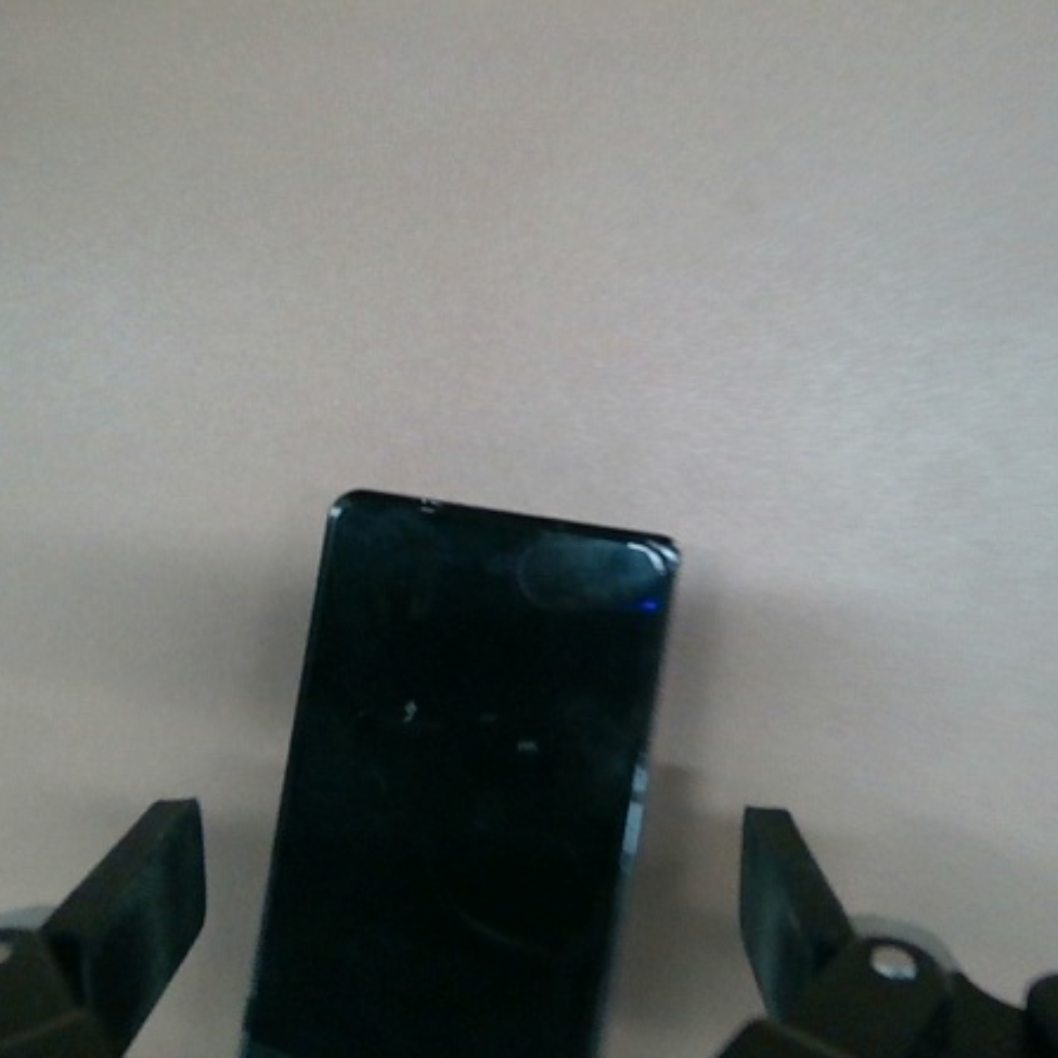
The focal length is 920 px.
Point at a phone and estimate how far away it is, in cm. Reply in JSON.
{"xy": [465, 786], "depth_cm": 16.5}
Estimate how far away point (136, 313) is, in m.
0.21
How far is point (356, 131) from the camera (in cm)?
20.2
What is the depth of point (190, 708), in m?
0.20
